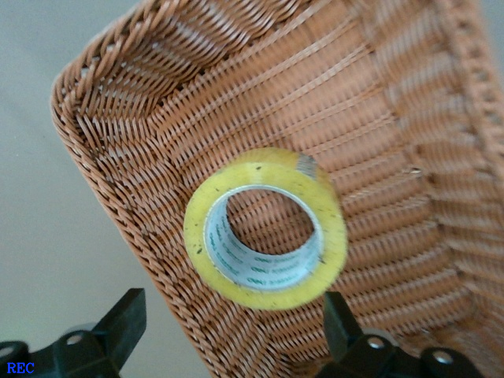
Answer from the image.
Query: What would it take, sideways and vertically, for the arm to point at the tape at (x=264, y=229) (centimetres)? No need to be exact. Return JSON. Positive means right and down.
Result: {"right_cm": 2, "down_cm": -2}
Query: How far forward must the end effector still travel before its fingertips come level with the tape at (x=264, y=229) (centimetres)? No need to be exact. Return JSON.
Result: {"result_cm": 10}
